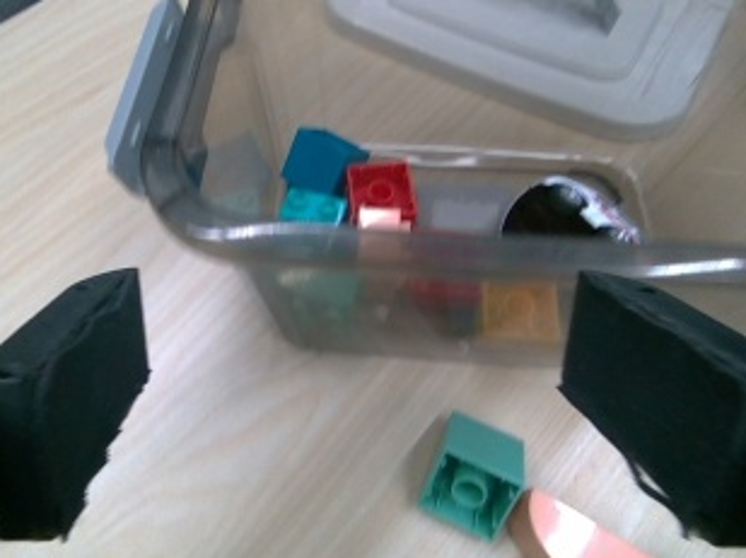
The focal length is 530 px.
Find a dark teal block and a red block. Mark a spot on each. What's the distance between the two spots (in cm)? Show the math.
Dark teal block: at (322, 155), depth ~ 26.7 cm
Red block: at (382, 189), depth ~ 26.3 cm
Difference in the image plane ~ 3.5 cm
Depth difference = 26.7 - 26.3 = 0.4 cm
Total distance = sqrt(difference in the image plane**2 + depth difference**2) = sqrt(3.5**2 + 0.4**2) = 3.5 cm
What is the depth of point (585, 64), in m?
0.322
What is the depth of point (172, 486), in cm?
23.0
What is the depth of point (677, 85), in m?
0.306
